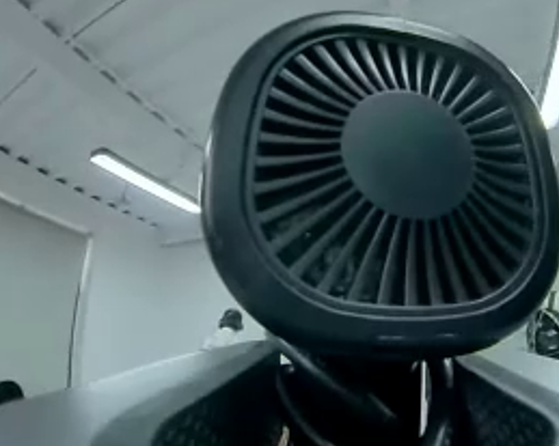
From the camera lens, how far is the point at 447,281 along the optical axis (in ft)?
0.22

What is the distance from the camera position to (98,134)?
2.73 meters

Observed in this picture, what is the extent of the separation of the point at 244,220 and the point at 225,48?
2.09 metres

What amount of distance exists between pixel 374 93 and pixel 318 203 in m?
0.03

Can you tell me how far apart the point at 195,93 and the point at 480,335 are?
2.46 m

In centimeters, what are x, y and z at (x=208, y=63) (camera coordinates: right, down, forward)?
(-48.7, -99.6, 196.3)

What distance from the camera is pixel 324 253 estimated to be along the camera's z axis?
7.0cm

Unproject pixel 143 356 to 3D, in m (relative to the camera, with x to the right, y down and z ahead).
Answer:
(-1.841, 1.776, 4.301)

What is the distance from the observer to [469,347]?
0.06 metres

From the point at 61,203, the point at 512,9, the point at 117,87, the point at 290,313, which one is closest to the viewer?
the point at 290,313

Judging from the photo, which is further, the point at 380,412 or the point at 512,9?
the point at 512,9

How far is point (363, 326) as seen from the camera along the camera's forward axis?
64mm

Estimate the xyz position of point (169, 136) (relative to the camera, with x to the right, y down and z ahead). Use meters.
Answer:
(-0.912, -0.681, 2.634)

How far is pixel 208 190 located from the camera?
0.242 feet

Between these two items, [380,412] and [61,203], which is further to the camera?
[61,203]

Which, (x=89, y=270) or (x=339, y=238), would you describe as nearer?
(x=339, y=238)

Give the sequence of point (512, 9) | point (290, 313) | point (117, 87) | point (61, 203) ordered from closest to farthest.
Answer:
point (290, 313) → point (512, 9) → point (117, 87) → point (61, 203)

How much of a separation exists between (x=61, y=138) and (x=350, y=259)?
11.414ft

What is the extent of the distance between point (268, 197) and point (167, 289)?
4946 millimetres

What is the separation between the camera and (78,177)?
138.29 inches

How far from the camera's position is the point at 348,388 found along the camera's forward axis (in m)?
0.08

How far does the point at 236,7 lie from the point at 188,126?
46.88 inches

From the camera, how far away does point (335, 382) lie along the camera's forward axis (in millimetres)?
80
